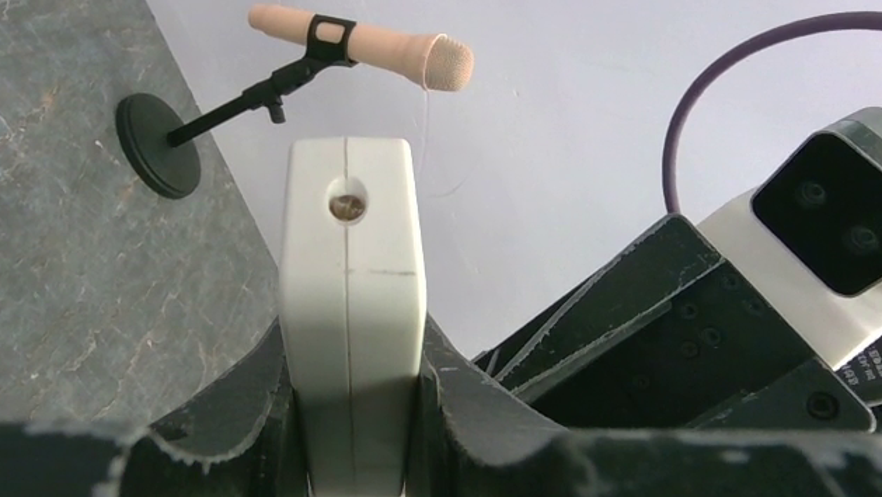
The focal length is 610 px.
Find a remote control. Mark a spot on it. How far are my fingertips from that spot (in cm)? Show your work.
Where the fingertips would meet: pixel (357, 316), depth ≈ 14.9 cm
Remote control: pixel (349, 264), depth ≈ 8.1 cm
Ahead = object depth − fingertip depth = 8.1 − 14.9 = -6.8 cm
Right of the fingertips ≈ 0.0 cm
Down from the fingertips ≈ -1.6 cm
Distance = √(ahead² + right² + down²) = √((-6.8)² + 0.0² + (-1.6)²) = 7.0 cm
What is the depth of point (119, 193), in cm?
55.0
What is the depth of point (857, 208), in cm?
17.1
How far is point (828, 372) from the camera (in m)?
0.165
